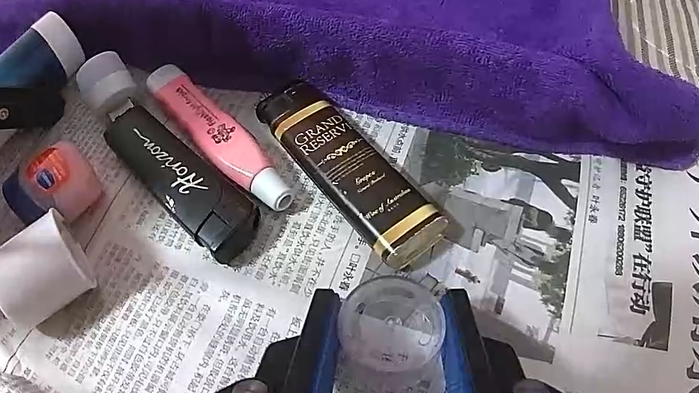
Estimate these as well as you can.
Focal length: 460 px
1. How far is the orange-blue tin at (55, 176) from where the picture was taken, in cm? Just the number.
13.4
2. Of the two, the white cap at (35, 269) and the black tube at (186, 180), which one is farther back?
black tube
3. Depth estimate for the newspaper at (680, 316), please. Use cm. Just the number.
12.0
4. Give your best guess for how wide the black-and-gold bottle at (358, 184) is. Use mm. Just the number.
23
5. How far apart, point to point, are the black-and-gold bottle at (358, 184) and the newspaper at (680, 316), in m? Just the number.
0.111
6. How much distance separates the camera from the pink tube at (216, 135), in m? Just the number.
0.151
